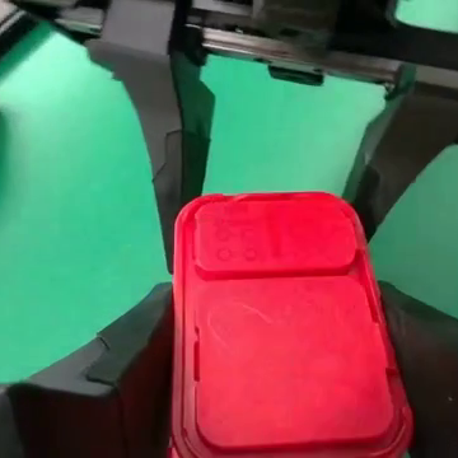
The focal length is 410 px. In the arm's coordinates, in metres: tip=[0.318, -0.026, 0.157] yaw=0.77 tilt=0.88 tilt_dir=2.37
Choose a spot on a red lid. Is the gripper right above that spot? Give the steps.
Red lid: pixel (284, 319)
Going straight down, the gripper lands at: (274, 304)
Error right in the picture ≈ 0.002 m
Error up in the picture ≈ -0.009 m
Picture right, in the arm's axes = (cos(yaw), sin(yaw)) = (cos(0.77), sin(0.77)) = (0.718, 0.696)
Picture up, in the arm's axes = (-sin(yaw), cos(yaw)) = (-0.696, 0.718)
Move = error right · picture right + error up · picture up = 0.002 · (0.718, 0.696) + (-0.009) · (-0.696, 0.718) = (0.008, -0.005) m
Goal = tip + move = (0.318, -0.026) + (0.008, -0.005) = (0.326, -0.031) m
Length of the move = √(0.008² + (-0.005)²) = 0.009 m
Lined up (within 0.02 m)? 0.009 < 0.02, so yes
